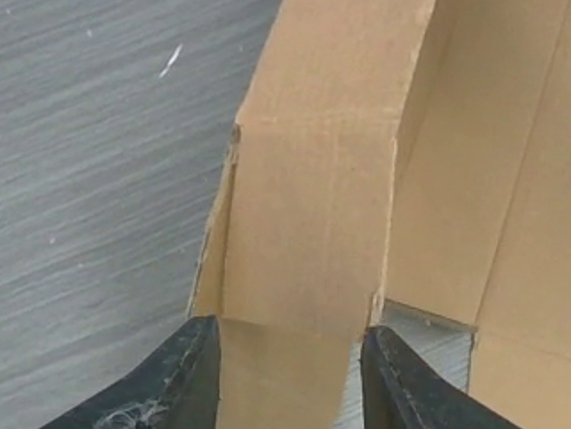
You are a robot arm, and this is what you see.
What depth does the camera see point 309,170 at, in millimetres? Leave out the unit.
190

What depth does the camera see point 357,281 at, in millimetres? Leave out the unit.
180

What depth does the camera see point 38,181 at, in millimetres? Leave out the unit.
404

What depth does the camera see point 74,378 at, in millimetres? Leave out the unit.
367

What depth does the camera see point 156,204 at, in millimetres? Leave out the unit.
395

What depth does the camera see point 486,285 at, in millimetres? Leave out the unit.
367

